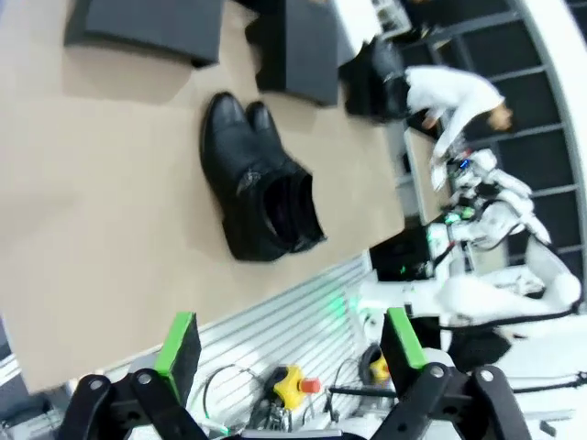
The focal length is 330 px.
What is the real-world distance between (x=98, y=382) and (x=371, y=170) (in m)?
0.996

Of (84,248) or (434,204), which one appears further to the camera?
(434,204)

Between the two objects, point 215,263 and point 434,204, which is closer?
point 215,263

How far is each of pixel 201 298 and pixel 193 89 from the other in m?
0.314

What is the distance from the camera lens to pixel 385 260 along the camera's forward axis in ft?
6.959

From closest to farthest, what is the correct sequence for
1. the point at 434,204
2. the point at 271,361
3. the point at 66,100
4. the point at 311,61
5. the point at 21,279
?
the point at 21,279 < the point at 66,100 < the point at 311,61 < the point at 271,361 < the point at 434,204

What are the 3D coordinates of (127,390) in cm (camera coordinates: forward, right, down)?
(9.2, -5.5, 5.5)

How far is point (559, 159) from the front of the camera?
319.5cm

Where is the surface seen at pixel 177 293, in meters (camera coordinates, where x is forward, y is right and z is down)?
(0.404, -0.148, 0.088)

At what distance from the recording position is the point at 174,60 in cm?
44.4

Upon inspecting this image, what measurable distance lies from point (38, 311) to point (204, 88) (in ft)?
1.312

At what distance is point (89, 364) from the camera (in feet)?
0.954

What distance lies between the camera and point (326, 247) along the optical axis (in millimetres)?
712

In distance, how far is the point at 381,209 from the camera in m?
1.013

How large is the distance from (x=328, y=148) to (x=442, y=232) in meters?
1.555

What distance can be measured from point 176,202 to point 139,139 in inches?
3.81

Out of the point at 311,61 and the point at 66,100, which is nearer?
the point at 66,100

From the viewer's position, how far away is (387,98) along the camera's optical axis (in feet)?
2.911

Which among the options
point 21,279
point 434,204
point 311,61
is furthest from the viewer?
point 434,204

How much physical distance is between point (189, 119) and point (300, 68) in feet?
0.875

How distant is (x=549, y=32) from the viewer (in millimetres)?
2569

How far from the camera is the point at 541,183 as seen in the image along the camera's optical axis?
3.447m

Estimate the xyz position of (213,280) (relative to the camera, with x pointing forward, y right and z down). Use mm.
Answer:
(454, -112, 79)
